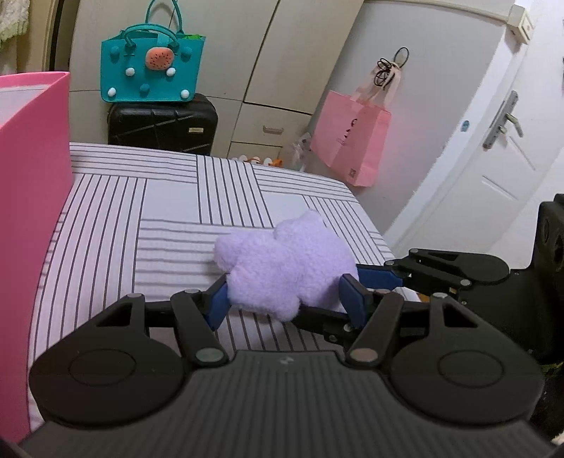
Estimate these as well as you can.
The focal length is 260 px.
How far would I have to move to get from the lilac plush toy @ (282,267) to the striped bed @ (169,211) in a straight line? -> ~12.9 cm.
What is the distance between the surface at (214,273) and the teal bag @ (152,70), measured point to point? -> ~67.4 cm.
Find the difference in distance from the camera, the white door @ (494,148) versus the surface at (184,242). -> ~42.7 cm.
